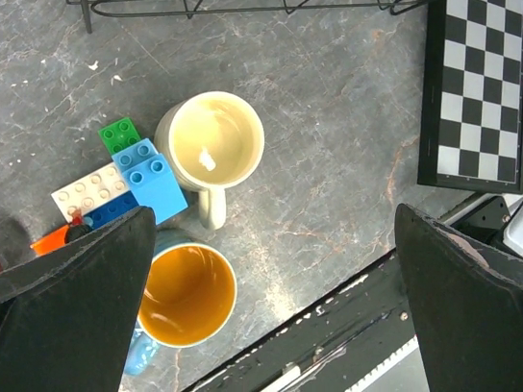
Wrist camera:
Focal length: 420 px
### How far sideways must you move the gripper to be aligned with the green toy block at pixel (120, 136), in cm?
14.7cm to the left

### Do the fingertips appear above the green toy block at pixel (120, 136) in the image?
no

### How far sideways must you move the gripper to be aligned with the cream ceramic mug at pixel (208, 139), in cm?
7.5cm to the left

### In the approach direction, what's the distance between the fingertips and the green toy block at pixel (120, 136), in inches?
7.5in

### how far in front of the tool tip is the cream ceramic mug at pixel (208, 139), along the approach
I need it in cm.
23.4cm

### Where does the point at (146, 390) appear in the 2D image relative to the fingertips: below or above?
below

